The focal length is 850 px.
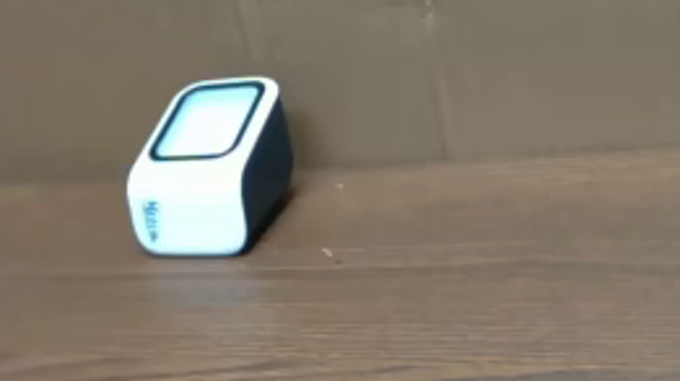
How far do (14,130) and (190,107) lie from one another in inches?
10.62

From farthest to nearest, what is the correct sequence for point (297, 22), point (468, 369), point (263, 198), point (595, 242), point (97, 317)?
point (297, 22), point (263, 198), point (97, 317), point (595, 242), point (468, 369)

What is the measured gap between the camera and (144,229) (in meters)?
0.595

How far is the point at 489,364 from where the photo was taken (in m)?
0.417

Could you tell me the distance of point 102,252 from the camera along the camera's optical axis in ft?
2.078

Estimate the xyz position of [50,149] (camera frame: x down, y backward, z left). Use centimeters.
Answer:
(-3.9, -80.7, 27.2)

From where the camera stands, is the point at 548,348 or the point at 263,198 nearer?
the point at 548,348

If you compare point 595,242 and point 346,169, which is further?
point 346,169

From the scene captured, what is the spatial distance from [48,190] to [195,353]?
36.3cm

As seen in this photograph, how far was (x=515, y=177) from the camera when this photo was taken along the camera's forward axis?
1.995 feet

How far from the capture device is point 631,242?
492mm

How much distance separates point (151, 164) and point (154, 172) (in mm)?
10

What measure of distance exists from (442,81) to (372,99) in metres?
0.060

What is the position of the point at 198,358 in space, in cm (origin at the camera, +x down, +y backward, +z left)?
(9.4, -47.4, 7.8)

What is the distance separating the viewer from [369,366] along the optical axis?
1.429 feet

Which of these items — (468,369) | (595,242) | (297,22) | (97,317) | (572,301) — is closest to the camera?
(468,369)

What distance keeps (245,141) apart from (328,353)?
18.7 centimetres

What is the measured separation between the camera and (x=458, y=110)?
64.5 centimetres

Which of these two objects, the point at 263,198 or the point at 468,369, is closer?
the point at 468,369

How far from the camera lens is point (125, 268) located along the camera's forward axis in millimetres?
601

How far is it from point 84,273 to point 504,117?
328 millimetres

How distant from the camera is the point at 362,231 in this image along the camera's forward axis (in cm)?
57.8

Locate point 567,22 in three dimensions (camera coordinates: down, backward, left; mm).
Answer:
(-119, -588, -161)
